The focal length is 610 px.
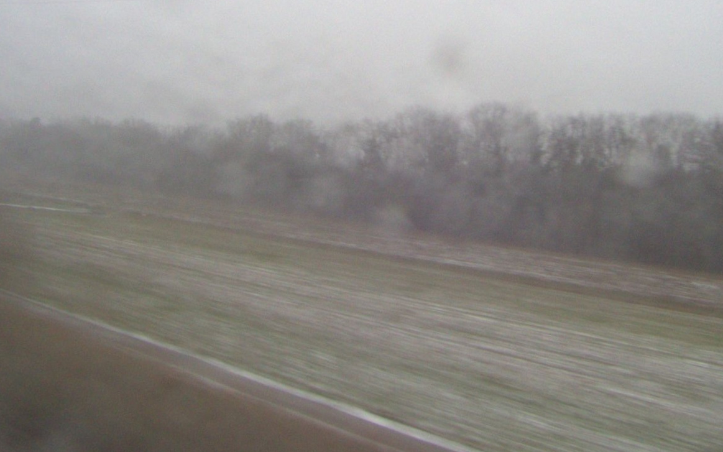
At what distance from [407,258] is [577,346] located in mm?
33941

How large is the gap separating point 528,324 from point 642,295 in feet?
74.7

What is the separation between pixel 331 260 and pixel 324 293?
58.2ft

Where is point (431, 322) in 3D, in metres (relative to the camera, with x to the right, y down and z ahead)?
(3.21, 4.23, 27.74)

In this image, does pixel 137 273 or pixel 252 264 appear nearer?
pixel 137 273

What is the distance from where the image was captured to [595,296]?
45.8 meters

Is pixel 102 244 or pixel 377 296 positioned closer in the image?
pixel 377 296

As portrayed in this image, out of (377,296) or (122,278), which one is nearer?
(122,278)

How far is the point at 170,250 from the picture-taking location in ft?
144

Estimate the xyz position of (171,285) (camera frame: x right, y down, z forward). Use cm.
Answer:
(-897, 268, 3002)

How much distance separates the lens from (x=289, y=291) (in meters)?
32.1

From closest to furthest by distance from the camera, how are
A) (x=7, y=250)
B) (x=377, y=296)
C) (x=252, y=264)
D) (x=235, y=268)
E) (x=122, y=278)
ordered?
(x=7, y=250) → (x=122, y=278) → (x=377, y=296) → (x=235, y=268) → (x=252, y=264)

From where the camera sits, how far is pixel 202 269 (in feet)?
120

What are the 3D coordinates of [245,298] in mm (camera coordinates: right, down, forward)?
(-5224, 3184, 28400)

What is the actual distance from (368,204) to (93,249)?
42.0 meters

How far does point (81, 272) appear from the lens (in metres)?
30.5

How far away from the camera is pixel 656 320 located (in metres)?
36.1

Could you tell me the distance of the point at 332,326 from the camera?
2461 centimetres

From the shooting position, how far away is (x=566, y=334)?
28.2m

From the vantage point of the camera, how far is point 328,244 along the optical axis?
6440 centimetres

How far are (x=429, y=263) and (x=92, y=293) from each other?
36.3 meters

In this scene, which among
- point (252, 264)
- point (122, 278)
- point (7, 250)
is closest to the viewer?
point (7, 250)

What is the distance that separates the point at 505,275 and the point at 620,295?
32.6 ft
